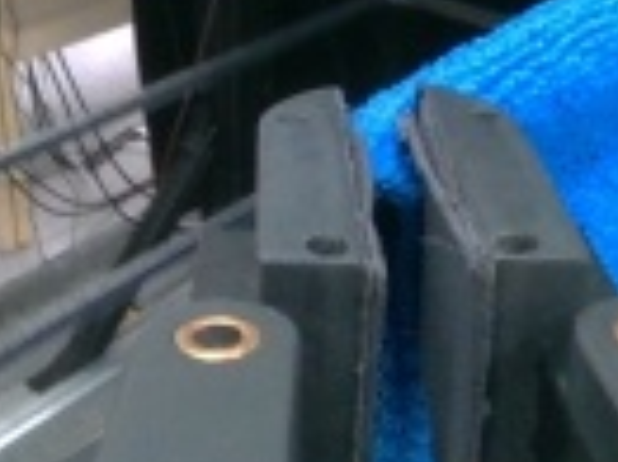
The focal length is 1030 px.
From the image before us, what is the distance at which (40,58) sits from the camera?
1.748 metres

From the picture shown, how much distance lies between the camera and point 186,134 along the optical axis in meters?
1.510

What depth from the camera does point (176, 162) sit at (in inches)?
59.45

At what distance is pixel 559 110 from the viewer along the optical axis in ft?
0.480

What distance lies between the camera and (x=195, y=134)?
150.9 cm

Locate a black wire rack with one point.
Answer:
(54,172)

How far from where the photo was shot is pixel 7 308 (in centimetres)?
158.6
